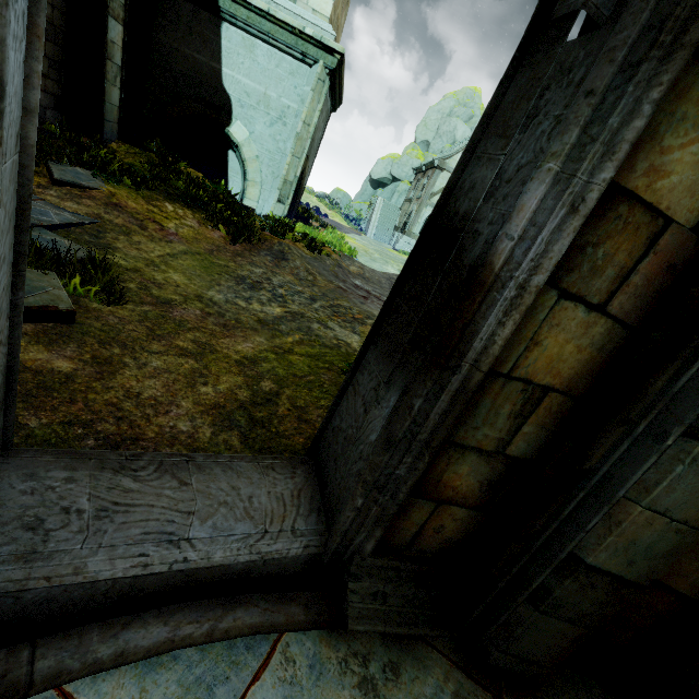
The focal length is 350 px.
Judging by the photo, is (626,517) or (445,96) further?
(445,96)

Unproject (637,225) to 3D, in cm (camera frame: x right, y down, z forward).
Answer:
(111, -48, 135)

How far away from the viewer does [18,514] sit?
1.43 metres

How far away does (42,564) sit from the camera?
133 centimetres

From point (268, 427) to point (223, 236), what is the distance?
558 centimetres

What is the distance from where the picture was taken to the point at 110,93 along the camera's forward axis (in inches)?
310

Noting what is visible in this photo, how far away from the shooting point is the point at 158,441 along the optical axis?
8.85 ft

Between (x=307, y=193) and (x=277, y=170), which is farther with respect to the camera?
(x=307, y=193)

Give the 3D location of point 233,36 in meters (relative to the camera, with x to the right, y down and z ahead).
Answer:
(-3.08, -8.27, 9.24)

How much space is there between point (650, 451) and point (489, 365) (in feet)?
2.54

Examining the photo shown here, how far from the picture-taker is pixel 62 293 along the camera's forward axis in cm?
316

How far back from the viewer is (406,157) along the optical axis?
133 feet

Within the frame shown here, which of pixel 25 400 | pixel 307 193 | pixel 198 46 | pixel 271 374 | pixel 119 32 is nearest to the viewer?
pixel 25 400

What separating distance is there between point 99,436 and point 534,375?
2830mm

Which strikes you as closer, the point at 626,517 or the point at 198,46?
the point at 626,517

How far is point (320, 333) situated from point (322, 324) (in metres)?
0.39

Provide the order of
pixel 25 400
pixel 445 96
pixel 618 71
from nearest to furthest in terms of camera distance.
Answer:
pixel 618 71 < pixel 25 400 < pixel 445 96

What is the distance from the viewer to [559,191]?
4.09 ft

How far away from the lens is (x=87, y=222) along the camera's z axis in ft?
17.5

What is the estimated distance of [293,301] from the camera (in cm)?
615

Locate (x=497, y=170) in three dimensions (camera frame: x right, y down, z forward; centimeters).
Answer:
(62, -75, 146)

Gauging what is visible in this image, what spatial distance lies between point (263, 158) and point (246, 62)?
2311mm

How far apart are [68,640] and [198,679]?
524 millimetres
